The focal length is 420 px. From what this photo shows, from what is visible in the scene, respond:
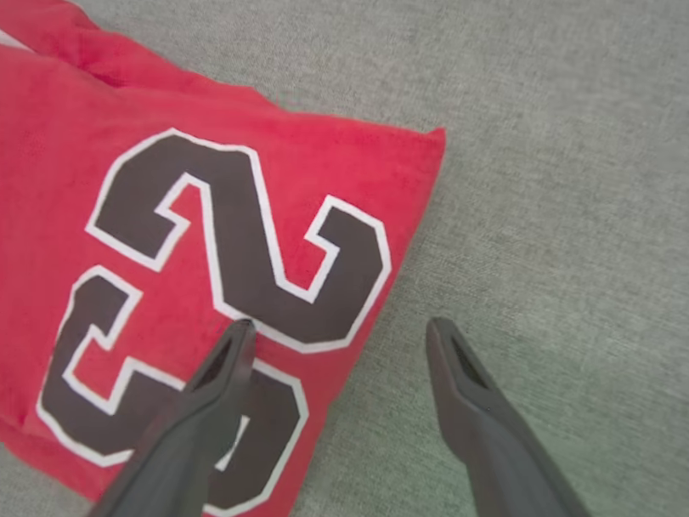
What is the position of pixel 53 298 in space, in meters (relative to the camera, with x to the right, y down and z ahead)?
(-0.085, 0.011, 0.117)

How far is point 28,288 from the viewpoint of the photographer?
0.121m

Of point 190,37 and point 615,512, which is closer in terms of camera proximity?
point 615,512

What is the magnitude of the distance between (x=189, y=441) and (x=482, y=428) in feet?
0.165

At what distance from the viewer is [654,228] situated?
0.140 meters

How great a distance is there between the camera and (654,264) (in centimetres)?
13.7

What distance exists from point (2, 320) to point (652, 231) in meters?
0.210

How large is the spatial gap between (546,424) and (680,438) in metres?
0.039

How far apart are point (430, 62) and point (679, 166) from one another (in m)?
0.096

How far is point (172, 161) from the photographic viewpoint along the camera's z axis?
0.381ft

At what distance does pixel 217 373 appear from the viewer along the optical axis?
85 millimetres

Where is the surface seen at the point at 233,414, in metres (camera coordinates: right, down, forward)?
(-0.022, 0.031, 0.082)

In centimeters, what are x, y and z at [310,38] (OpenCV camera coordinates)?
(-1.4, -9.3, 17.3)

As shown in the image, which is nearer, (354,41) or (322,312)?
(322,312)

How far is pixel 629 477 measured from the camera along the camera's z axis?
0.410 ft

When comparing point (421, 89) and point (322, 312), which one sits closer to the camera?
point (322, 312)

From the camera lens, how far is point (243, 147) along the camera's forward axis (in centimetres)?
11.7

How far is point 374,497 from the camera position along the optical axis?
0.444 ft

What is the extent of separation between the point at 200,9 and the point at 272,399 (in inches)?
6.93

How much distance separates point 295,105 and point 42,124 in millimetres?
88

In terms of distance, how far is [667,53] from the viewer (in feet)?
0.515
